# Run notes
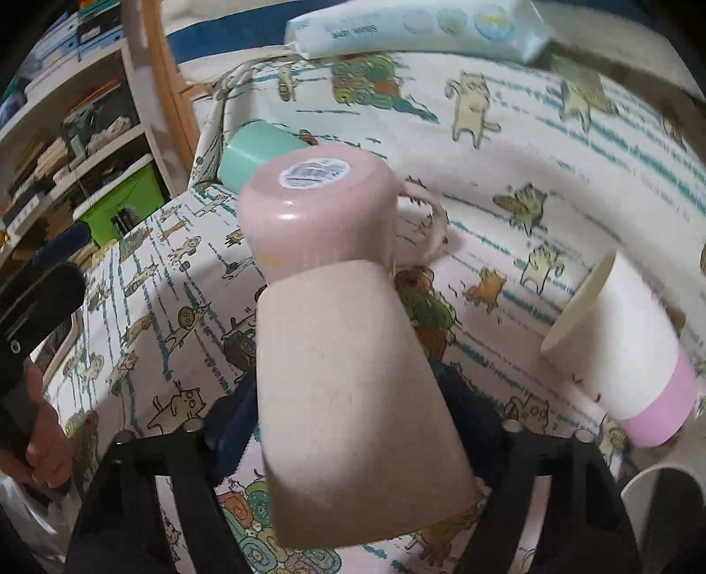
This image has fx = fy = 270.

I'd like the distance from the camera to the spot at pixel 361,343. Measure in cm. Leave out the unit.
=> 9
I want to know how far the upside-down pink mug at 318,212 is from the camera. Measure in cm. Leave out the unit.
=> 10
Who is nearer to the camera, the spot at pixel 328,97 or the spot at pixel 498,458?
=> spot at pixel 498,458
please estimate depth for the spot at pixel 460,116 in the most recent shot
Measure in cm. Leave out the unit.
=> 14
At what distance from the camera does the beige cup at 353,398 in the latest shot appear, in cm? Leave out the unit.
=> 7
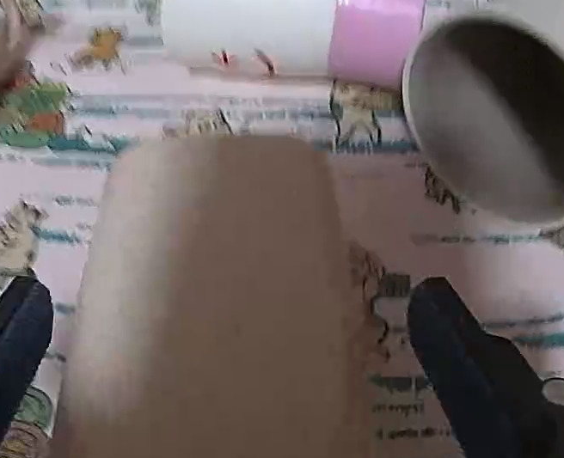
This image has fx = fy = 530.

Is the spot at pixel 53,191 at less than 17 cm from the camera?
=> No.
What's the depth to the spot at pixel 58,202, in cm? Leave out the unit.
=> 21
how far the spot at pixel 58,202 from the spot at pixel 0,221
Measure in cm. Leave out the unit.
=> 3
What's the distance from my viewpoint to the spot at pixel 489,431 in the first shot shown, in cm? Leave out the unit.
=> 7
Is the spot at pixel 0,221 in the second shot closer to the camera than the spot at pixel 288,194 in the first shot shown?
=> No.
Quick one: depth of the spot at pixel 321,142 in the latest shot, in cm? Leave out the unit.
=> 22
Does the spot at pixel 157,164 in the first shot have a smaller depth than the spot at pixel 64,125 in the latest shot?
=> No.
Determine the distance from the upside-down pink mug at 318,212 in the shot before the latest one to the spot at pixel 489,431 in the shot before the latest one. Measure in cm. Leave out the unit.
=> 10
